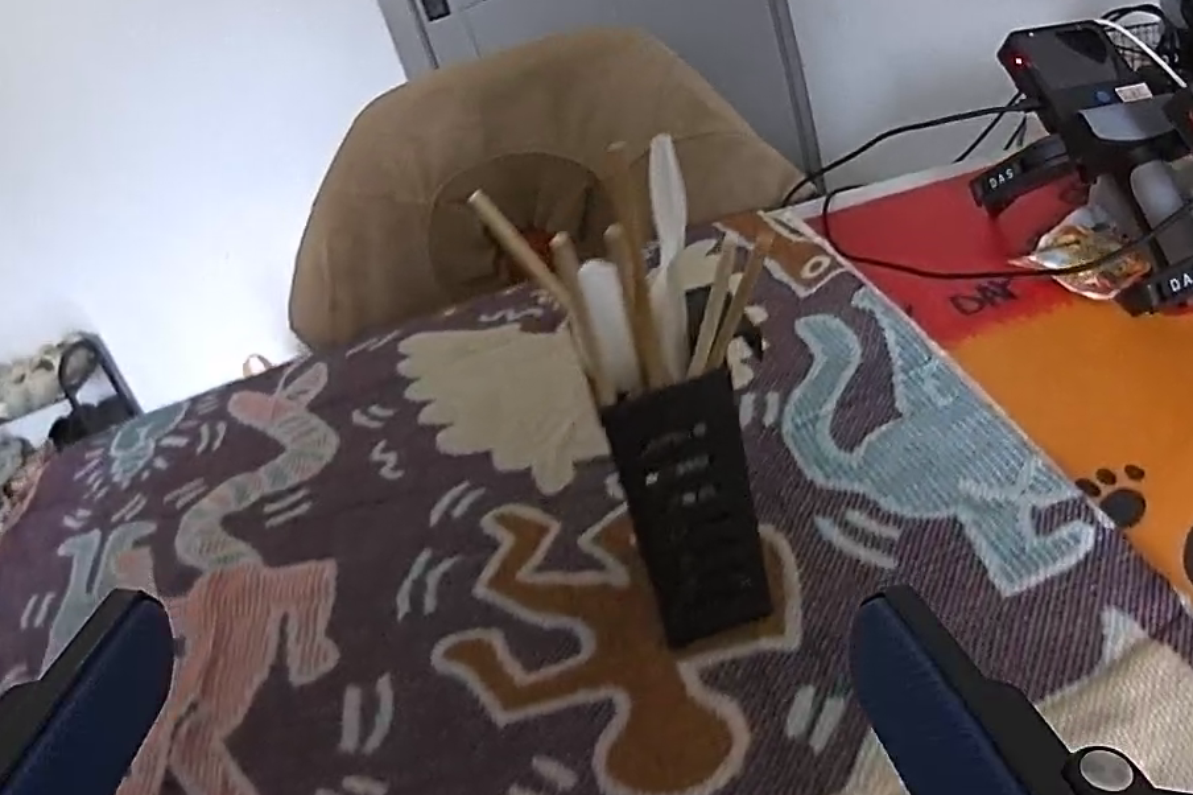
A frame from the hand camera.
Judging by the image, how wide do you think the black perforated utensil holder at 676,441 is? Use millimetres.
44 millimetres
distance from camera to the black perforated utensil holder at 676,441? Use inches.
10.4 inches
